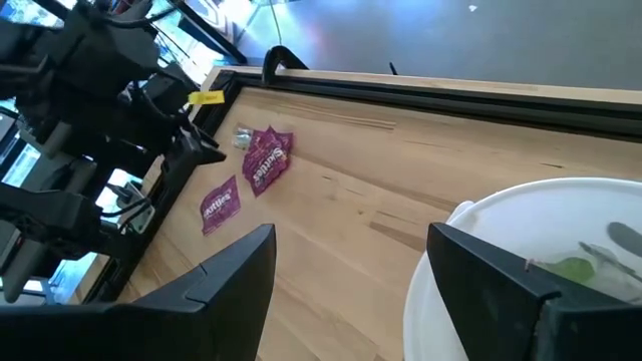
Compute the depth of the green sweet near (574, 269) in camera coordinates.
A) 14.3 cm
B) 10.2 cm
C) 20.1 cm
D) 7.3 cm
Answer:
C
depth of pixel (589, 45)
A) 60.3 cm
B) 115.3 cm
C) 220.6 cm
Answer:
B
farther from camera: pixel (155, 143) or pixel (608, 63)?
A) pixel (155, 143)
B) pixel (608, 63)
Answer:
B
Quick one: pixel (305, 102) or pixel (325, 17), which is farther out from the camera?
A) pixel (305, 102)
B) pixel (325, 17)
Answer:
B
